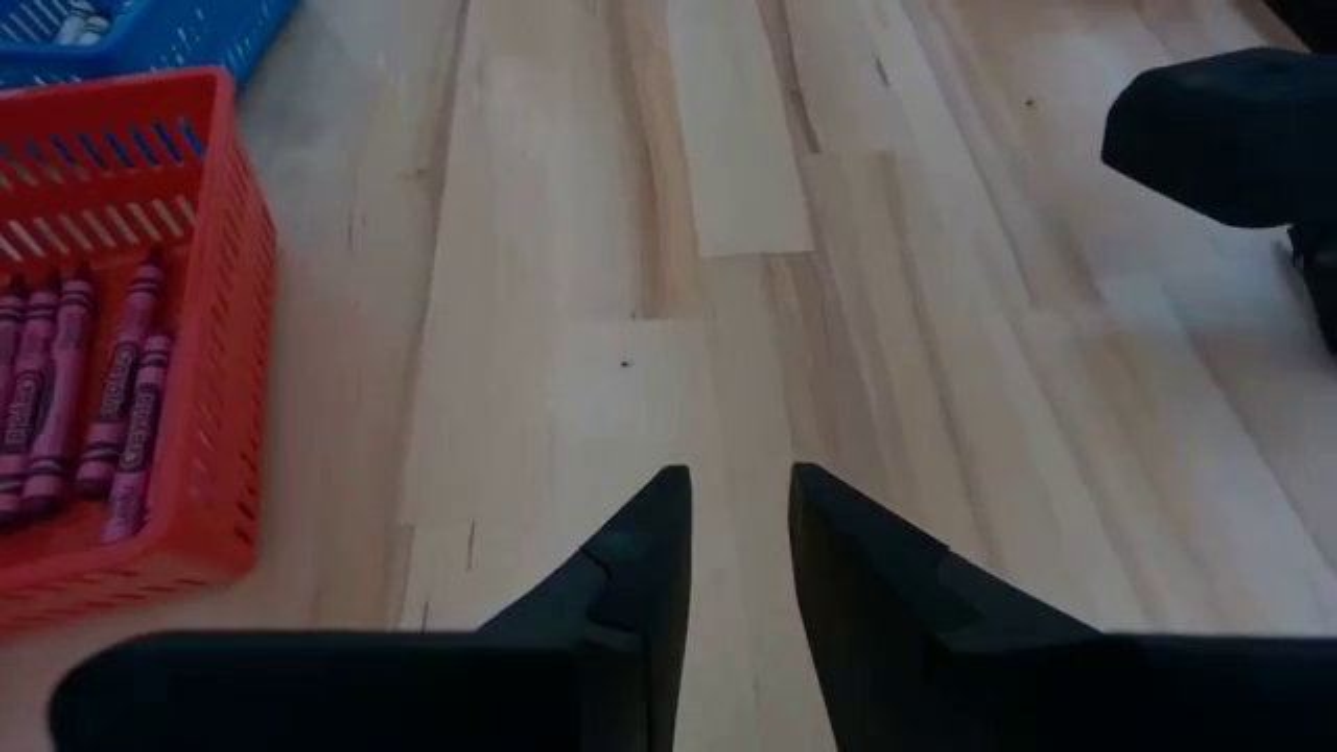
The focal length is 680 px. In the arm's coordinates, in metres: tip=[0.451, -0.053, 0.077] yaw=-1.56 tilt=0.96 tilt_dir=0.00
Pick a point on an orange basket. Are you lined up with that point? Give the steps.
Orange basket: at (128, 178)
Spot straight below the gripper: (712, 625)
Gap right in the image ≈ -0.184 m
Gap up in the image ≈ 0.124 m
Image right, in the arm's axes = (cos(yaw), sin(yaw)) = (cos(-1.56), sin(-1.56)) = (0.011, -1.000)
Image up, in the arm's axes = (-sin(yaw), cos(yaw)) = (1.000, 0.011)
Move = gap right × image right + gap up × image up = -0.184 × (0.011, -1.000) + 0.124 × (1.000, 0.011) = (0.122, 0.185) m
New position = tip + move = (0.451, -0.053) + (0.122, 0.185) = (0.573, 0.132) m
Distance to move = √(0.122² + 0.185²) = 0.222 m
Lined up (within 0.02 m)? 0.222 ≥ 0.02, so no
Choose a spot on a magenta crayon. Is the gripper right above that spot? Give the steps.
Magenta crayon: at (105, 439)
Spot straight below the gripper: (712, 625)
Gap right in the image ≈ -0.173 m
Gap up in the image ≈ 0.046 m
Image right, in the arm's axes = (cos(yaw), sin(yaw)) = (cos(-1.56), sin(-1.56)) = (0.011, -1.000)
Image up, in the arm's axes = (-sin(yaw), cos(yaw)) = (1.000, 0.011)
Move = gap right × image right + gap up × image up = -0.173 × (0.011, -1.000) + 0.046 × (1.000, 0.011) = (0.044, 0.174) m
New position = tip + move = (0.451, -0.053) + (0.044, 0.174) = (0.495, 0.121) m
Distance to move = √(0.044² + 0.174²) = 0.179 m
Lined up (within 0.02 m)? 0.179 ≥ 0.02, so no
